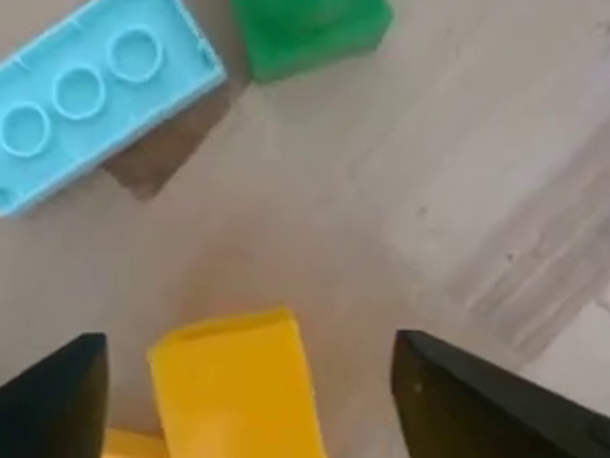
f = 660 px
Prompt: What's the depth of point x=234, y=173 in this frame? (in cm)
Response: I'd estimate 16.2 centimetres.

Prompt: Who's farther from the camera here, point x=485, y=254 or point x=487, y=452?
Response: Point x=485, y=254.

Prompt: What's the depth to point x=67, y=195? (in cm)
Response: Its depth is about 16.0 centimetres.

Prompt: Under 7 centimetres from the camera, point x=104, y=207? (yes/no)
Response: No

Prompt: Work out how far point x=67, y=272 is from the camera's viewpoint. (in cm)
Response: 15.9 centimetres from the camera.

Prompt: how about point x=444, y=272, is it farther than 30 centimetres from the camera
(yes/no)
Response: No

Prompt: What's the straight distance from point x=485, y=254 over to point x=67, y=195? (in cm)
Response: 10.2 centimetres

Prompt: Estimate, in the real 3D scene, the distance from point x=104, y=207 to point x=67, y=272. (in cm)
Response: Straight line: 1.9 centimetres.

